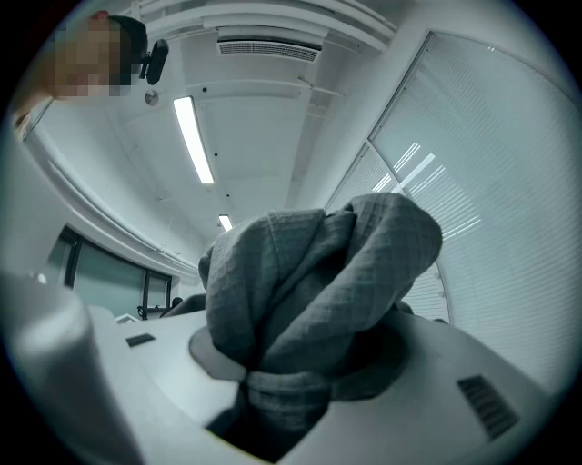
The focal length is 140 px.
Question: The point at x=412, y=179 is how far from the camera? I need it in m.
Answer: 0.674

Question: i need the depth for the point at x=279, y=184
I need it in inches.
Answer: 109.8

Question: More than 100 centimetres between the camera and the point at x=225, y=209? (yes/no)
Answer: yes

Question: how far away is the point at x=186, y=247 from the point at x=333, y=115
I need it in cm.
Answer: 435.4

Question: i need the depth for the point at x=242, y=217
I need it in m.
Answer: 3.703

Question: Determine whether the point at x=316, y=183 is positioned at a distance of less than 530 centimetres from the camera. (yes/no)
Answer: yes

